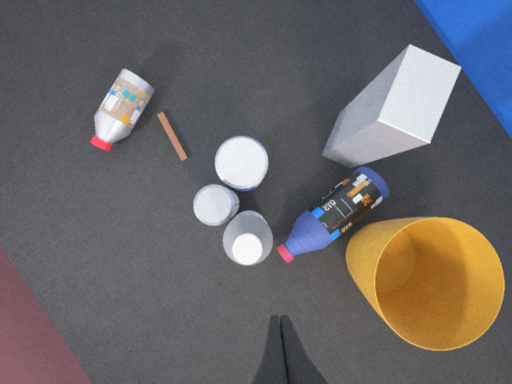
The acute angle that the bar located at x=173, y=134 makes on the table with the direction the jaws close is 64 degrees.
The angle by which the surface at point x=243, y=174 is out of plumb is 90 degrees.
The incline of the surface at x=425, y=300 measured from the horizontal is 81 degrees.
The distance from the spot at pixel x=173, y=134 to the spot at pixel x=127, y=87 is 10 cm.
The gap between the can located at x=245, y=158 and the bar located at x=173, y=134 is 7 cm.
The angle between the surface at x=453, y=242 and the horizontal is 83 degrees.
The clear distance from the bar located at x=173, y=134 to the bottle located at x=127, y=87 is 2 cm.
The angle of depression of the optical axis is 88 degrees.
